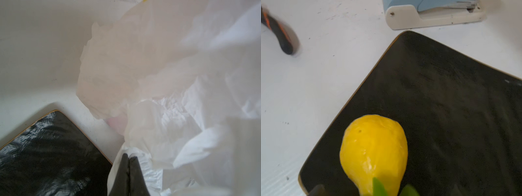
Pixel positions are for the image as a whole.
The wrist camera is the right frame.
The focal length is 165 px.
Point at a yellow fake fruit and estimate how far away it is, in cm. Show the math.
Location: (374, 153)
Endpoints: (340, 151), (406, 166)
Apparent size = sqrt((406 - 340)**2 + (166 - 151)**2) = 68 px
True size ~ 5.2 cm
Distance = focal length * true size / apparent size = 165 * 5.2 / 68 = 12.6 cm
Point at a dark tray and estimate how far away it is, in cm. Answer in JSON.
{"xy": [479, 123], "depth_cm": 17.1}
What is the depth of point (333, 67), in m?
0.214
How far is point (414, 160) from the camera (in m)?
0.155
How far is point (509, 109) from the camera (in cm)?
17.5
